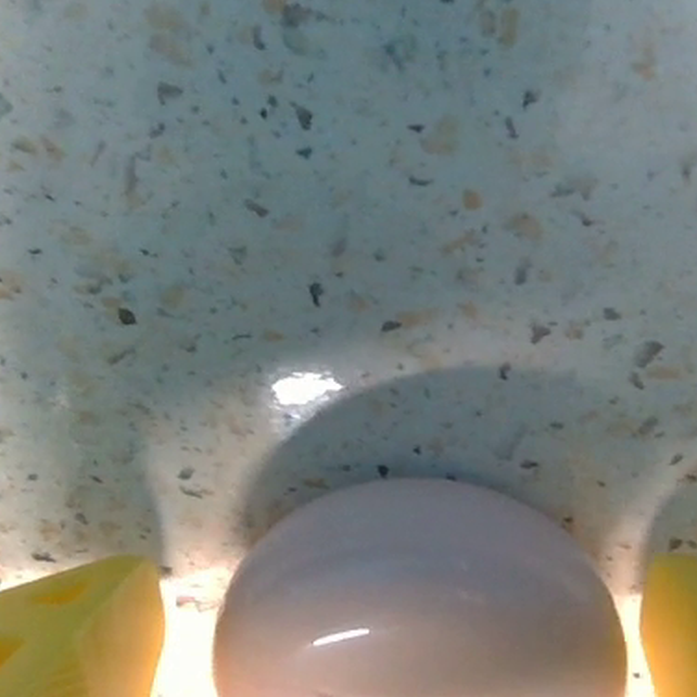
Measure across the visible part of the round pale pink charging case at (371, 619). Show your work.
Physical size ≈ 4.4 cm
Endpoints: (219, 619), (618, 619)
Apparent size = 618 − 219 = 399 px
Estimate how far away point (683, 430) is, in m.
0.085
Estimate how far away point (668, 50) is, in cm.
6.7
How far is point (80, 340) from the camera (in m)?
0.083
